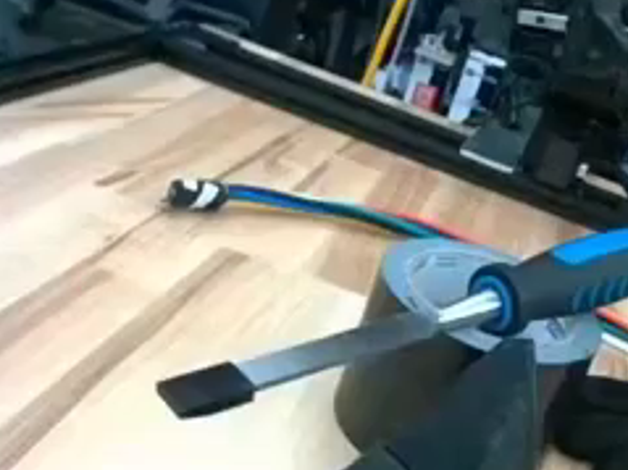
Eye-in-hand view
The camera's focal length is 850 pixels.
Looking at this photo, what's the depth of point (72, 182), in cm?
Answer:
54.9
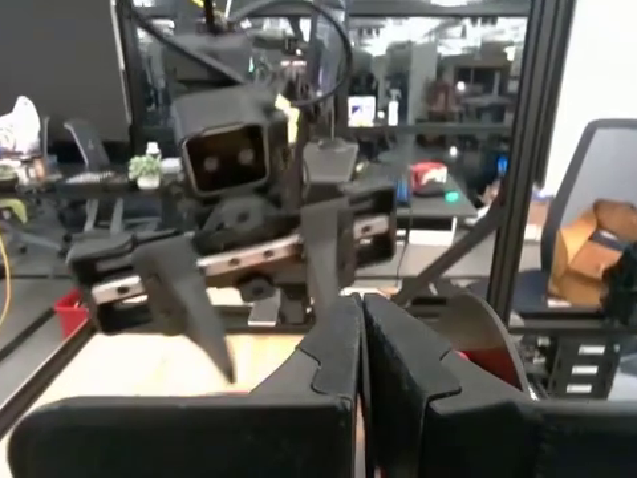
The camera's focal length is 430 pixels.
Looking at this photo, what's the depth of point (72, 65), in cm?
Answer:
307.2
